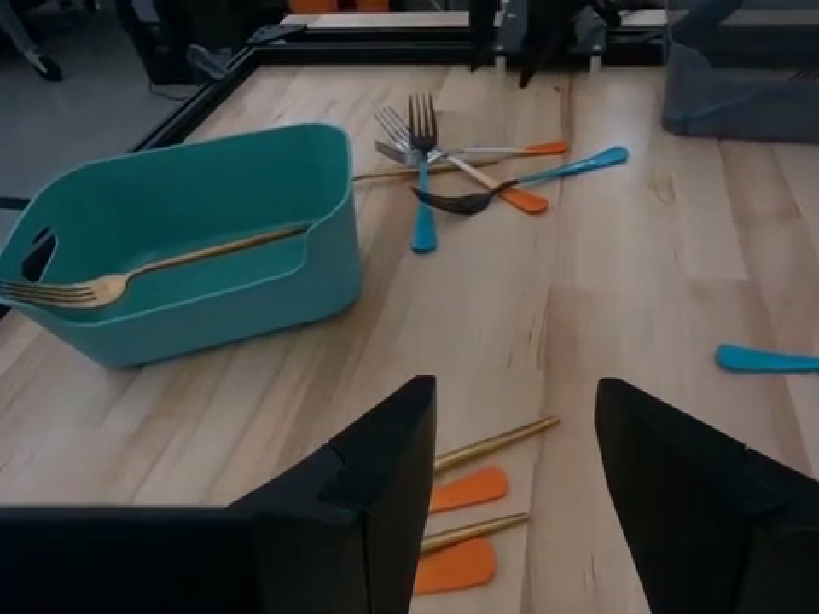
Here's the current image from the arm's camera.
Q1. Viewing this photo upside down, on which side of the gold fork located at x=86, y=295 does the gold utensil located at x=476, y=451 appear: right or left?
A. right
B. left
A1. B. left

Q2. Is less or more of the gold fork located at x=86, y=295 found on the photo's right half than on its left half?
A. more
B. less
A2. B. less

